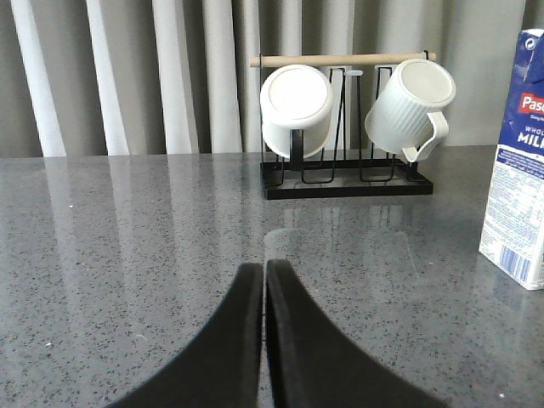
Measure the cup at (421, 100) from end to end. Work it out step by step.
Real span ≈ 11.9 cm
Opposite edges: (390, 152), (442, 67)
Apparent span = √((442 − 390)² + (152 − 67)²) = 100 px
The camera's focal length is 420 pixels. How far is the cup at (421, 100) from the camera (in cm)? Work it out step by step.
Depth = focal length × real span / apparent span = 420 × 11.9 / 100 = 50.0 cm
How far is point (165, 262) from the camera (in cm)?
39.7
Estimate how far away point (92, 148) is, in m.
0.784
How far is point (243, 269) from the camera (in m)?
0.109
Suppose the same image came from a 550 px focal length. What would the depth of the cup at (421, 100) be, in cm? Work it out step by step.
Depth = focal length × real span / apparent span = 550 × 11.9 / 100 = 65.5 cm
